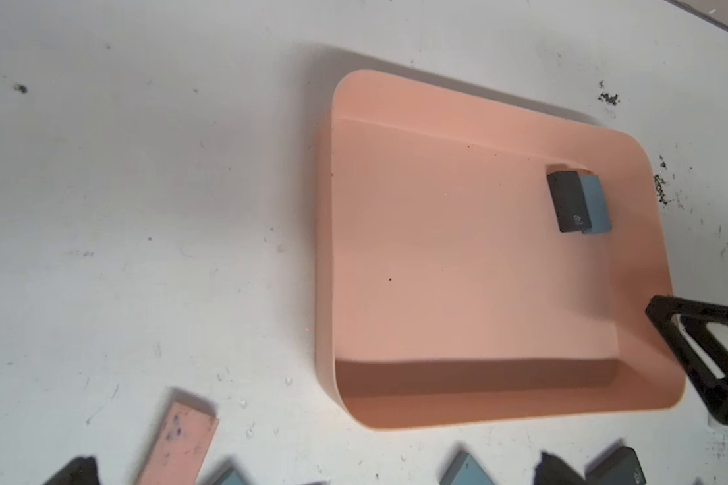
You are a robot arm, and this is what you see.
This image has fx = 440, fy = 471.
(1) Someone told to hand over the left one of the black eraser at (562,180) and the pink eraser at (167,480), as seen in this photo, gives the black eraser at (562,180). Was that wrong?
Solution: yes
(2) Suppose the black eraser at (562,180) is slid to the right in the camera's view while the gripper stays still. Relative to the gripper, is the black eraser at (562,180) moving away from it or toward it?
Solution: away from it
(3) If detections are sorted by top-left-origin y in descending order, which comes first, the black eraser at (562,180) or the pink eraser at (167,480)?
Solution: the pink eraser
